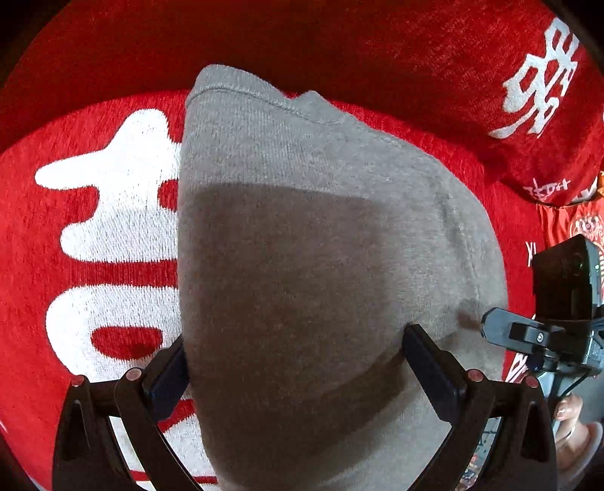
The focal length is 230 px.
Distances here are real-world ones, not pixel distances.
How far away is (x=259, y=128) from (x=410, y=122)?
0.507 feet

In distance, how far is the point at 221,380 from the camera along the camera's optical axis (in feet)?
0.241

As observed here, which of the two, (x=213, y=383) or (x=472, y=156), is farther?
(x=472, y=156)

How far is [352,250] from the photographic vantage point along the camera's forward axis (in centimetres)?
10.4

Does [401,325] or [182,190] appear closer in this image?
[182,190]

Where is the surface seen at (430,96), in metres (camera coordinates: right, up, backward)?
(0.097, 0.122, -0.127)

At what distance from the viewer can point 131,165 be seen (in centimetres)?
10.8

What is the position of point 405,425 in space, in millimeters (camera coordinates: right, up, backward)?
(59, -99, -100)

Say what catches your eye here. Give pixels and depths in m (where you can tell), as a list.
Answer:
- grey cloth [321,272]: 0.096 m
- red blanket [45,234]

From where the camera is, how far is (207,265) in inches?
3.14

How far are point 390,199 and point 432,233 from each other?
3.6 cm

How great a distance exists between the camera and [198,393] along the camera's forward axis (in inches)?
2.87

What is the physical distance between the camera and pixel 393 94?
135 millimetres

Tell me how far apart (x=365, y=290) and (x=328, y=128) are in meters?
0.094

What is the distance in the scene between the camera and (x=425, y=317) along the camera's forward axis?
11.6 centimetres

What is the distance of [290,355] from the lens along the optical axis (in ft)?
0.279

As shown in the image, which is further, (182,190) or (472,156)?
(472,156)

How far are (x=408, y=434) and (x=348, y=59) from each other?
23.0 cm
